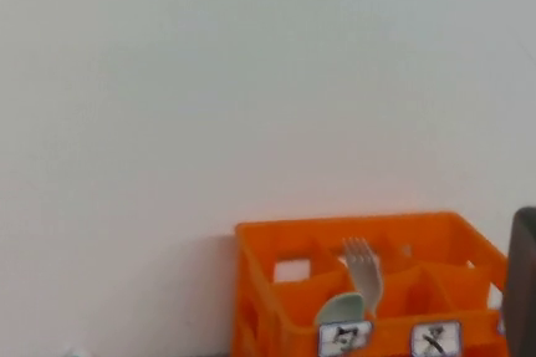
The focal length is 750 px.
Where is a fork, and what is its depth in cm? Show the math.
Pixel: (361, 270)
Edges: (351, 279), (381, 269)
Size in pixels = √((381 − 351)² + (279 − 269)²) = 32 px
True size ≈ 2.3 cm
Depth = focal length × true size ÷ size in pixels = 750 × 2.3 ÷ 32 = 53.9 cm
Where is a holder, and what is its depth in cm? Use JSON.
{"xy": [290, 310], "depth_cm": 52.7}
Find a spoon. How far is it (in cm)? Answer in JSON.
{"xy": [340, 310], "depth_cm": 50.0}
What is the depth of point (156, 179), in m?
0.572
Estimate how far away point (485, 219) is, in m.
0.677
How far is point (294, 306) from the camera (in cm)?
52.7
